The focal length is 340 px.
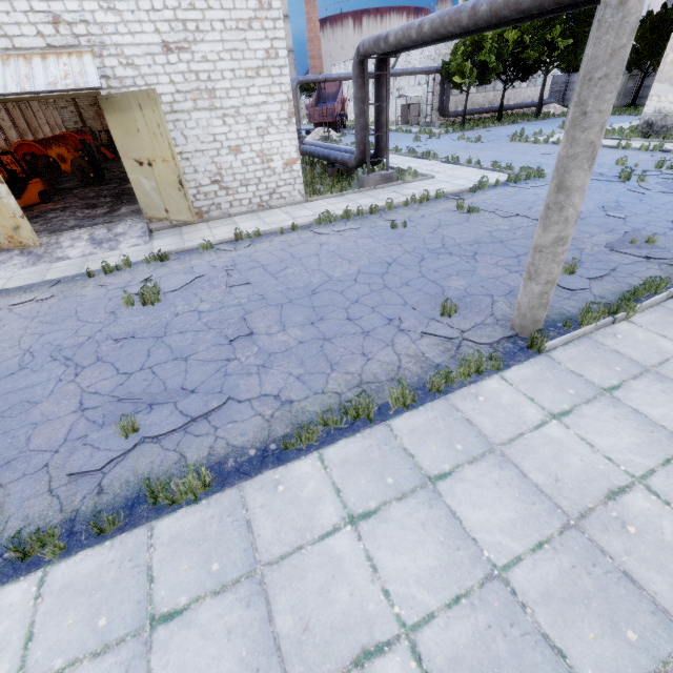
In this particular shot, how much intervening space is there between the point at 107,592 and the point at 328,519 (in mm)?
2186

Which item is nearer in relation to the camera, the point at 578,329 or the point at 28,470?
the point at 28,470

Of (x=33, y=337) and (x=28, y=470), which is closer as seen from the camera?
(x=28, y=470)

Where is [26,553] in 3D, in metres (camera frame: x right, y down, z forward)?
(-3.20, 2.24, 3.48)

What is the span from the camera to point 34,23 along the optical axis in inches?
374

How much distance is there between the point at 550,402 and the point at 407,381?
1.96m

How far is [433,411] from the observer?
4.69 metres

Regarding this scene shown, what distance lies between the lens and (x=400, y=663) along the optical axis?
8.73ft

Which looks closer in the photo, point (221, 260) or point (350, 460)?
point (350, 460)

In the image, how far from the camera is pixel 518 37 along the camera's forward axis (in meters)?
29.7

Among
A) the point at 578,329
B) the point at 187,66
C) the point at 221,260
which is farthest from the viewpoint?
the point at 187,66

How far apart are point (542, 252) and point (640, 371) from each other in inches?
90.1

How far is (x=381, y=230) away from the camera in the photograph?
10977 millimetres

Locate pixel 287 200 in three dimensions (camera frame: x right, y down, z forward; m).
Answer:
(-2.15, -5.99, 14.81)

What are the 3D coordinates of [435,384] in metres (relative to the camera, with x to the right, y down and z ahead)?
(1.46, 0.70, 4.95)

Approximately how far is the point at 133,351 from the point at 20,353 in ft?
7.86

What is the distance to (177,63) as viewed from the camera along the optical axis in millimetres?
11125

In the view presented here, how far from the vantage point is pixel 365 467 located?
4.07 meters

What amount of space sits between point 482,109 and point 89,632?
49.1 meters

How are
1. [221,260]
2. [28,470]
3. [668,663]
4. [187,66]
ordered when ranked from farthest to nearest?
1. [187,66]
2. [221,260]
3. [28,470]
4. [668,663]

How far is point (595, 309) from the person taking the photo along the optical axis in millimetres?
6406

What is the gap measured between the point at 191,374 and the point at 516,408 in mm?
5087

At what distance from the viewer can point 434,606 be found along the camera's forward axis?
115 inches
